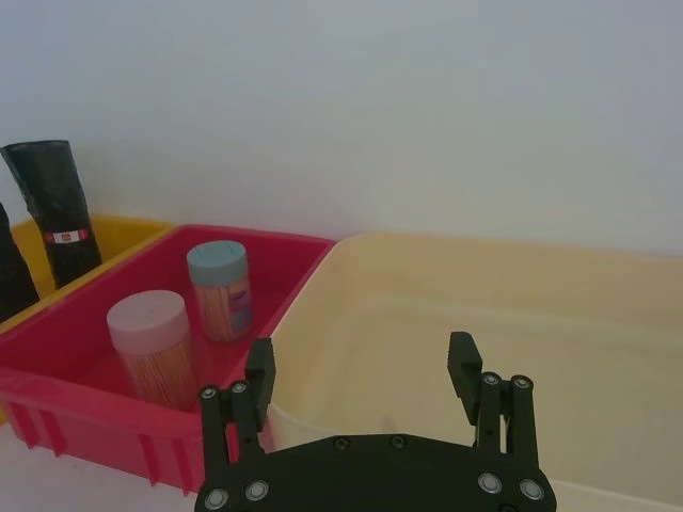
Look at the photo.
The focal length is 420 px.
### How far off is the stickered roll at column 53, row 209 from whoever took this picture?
38.0 centimetres

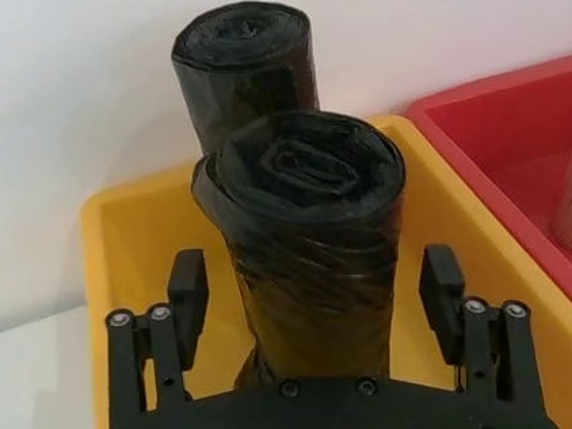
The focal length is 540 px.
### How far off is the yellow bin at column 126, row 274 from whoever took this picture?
28.6 centimetres

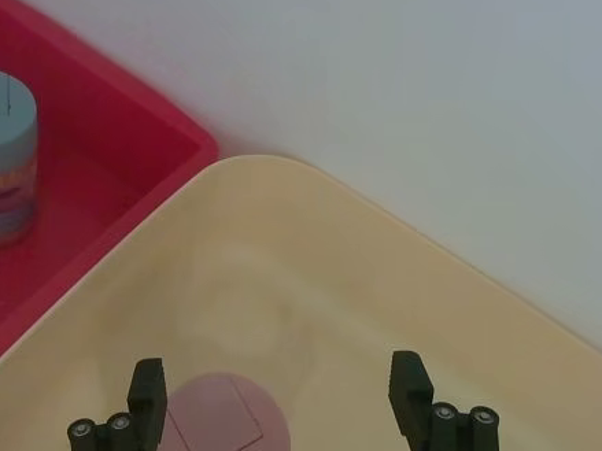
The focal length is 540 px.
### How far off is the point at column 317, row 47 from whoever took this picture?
24.5 centimetres

